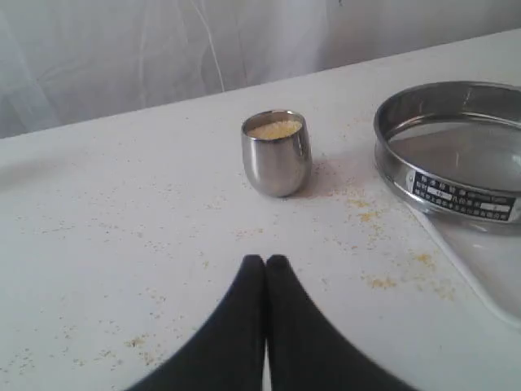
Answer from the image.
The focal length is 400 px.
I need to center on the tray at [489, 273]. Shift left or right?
right

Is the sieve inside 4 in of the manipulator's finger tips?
no

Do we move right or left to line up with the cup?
right

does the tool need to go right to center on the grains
yes

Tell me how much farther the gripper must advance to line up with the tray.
6.5 in

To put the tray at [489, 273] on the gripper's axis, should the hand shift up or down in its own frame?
down

